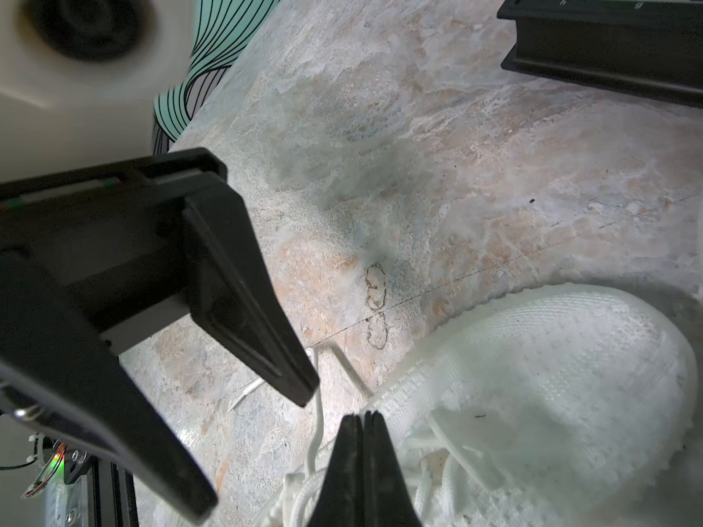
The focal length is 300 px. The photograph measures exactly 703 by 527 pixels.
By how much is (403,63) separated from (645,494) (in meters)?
0.32

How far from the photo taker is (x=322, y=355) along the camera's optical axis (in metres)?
0.22

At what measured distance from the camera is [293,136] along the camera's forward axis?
0.34m

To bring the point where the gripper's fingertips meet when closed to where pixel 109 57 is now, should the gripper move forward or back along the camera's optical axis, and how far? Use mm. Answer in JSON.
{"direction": "back", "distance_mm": 41}

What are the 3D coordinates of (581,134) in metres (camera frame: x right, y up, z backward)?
(0.142, 0.074, -0.178)

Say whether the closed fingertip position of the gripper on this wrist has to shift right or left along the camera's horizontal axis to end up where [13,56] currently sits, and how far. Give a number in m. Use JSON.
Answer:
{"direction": "left", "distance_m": 0.053}

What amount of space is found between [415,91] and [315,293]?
0.621ft

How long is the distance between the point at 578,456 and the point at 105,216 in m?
0.18

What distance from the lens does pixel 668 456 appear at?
0.11m

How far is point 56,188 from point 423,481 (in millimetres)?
158

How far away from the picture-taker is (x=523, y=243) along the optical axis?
175 mm

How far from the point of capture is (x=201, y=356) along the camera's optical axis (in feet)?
0.96

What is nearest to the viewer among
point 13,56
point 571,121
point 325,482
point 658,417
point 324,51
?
point 13,56

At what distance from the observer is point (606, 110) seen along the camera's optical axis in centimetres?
17.5

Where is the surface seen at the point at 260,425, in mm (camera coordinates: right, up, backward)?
(-69, -116, -229)

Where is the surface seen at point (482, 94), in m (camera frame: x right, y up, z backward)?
(0.101, 0.122, -0.225)

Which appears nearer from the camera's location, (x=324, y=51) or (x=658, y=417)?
(x=658, y=417)

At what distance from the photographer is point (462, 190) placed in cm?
20.8

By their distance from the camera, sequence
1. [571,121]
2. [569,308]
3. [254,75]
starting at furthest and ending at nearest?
[254,75] → [571,121] → [569,308]

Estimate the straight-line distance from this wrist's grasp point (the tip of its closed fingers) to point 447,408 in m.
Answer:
0.06

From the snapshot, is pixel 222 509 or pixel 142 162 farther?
pixel 222 509

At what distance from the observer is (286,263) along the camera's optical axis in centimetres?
27.6

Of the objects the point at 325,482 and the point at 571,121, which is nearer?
the point at 325,482

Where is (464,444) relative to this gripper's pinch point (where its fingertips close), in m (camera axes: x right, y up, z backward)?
(0.043, -0.019, -0.024)

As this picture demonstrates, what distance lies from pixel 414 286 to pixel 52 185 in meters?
0.18

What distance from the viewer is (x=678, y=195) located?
0.476 ft

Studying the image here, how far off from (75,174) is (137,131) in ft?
0.07
